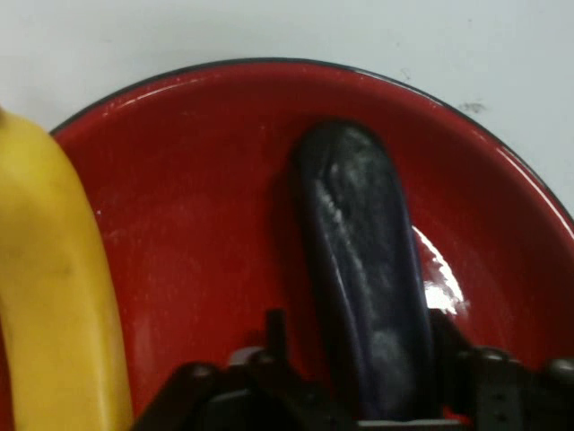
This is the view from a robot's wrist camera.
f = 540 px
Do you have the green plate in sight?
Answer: no
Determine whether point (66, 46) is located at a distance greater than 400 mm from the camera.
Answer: no
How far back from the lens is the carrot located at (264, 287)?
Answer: carrot not found
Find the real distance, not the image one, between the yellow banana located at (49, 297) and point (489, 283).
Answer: 165 mm
